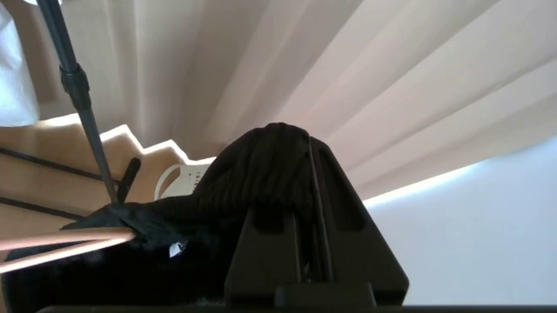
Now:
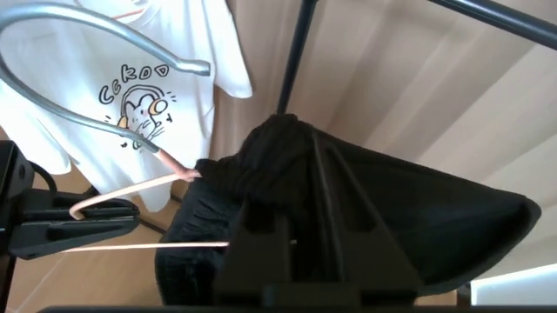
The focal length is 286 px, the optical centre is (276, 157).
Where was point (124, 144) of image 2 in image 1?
out of view
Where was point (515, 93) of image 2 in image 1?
[382, 12]
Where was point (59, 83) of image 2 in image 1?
out of view
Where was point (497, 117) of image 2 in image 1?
[365, 41]
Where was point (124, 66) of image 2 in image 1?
out of view
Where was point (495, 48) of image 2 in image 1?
out of view
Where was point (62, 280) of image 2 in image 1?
out of view
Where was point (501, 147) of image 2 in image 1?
[370, 76]
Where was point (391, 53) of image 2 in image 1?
out of view
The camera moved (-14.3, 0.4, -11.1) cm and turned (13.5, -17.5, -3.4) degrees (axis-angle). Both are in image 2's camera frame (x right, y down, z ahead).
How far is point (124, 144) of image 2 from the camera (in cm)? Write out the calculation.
Same point in image 1: out of view, so can't triangulate
Depth by eye ≈ 69.9 cm
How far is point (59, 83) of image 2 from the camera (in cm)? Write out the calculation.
Same point in image 1: out of view, so can't triangulate
Depth by eye ≈ 50.9 cm
